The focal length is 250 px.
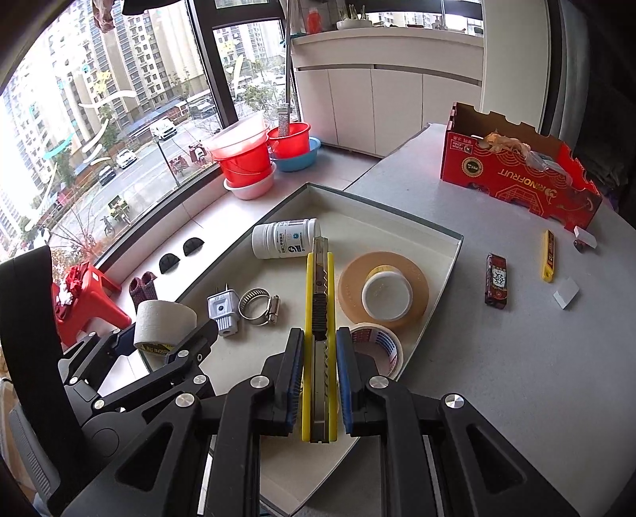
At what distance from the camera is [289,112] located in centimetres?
124.5

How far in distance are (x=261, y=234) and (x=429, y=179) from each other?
273 millimetres

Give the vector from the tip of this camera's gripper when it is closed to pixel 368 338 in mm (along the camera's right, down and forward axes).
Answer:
(38, 18, 64)

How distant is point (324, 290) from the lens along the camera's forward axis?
137 millimetres

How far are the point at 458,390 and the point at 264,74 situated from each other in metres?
1.778

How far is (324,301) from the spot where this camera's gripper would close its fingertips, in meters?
0.021

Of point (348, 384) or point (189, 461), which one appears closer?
point (189, 461)

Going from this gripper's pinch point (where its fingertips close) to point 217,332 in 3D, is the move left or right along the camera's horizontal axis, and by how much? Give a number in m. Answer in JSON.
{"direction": "left", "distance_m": 0.076}

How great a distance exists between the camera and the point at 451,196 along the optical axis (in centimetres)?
31.2

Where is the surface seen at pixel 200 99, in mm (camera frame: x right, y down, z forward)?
(-710, -1017, 1053)

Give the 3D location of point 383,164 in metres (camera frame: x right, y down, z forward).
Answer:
(0.107, -0.184, 0.382)

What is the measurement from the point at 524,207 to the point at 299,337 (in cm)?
40.0

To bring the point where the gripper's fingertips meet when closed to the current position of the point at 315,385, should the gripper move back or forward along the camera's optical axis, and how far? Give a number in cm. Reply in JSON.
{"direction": "back", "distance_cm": 2.4}

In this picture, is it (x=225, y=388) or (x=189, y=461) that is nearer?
(x=189, y=461)

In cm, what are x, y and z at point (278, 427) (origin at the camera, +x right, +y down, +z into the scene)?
(-1.4, 4.9, 6.5)

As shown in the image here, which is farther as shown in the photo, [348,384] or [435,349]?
[435,349]

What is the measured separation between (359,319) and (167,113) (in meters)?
1.519

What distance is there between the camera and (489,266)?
0.716ft

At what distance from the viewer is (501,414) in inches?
5.46

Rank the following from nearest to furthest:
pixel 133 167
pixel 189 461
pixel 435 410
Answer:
pixel 189 461 → pixel 435 410 → pixel 133 167

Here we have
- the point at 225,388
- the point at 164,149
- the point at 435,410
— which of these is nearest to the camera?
the point at 435,410

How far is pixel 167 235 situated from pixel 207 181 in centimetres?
40.3

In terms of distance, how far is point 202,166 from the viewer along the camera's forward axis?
4.292 feet

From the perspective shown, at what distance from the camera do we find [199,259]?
2.651 feet

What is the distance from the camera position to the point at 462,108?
38.1 centimetres

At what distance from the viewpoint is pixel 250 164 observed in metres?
1.169

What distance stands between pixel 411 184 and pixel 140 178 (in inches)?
56.75
